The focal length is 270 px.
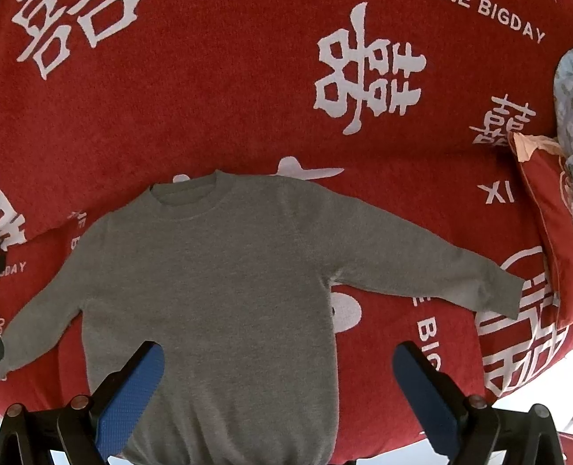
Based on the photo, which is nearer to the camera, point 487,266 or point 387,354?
point 387,354

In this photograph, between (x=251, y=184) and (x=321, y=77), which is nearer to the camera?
(x=321, y=77)

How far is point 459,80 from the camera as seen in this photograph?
0.346 metres

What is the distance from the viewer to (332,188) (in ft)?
1.478

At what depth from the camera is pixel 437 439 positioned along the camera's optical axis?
0.062 meters

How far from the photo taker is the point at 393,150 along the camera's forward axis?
0.459 metres

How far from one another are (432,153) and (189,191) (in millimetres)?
471

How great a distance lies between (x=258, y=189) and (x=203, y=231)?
0.367 ft

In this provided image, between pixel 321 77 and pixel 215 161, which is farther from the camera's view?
pixel 215 161

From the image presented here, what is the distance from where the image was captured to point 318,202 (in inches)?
16.80

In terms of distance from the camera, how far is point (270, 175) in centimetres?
46.0

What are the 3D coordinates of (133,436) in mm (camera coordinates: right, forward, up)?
(-240, 283, -310)

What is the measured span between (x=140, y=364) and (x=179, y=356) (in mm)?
281

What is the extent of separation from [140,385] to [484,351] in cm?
50.2

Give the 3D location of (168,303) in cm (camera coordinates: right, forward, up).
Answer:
(-17.4, 36.5, -10.2)

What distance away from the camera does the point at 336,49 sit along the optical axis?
1.012 feet

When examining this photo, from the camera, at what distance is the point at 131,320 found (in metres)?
0.353

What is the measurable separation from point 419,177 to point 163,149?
452mm

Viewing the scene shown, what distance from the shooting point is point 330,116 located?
38.4cm

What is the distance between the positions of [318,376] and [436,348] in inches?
7.31

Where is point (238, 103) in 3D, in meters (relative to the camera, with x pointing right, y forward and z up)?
(-0.065, 0.349, 0.183)
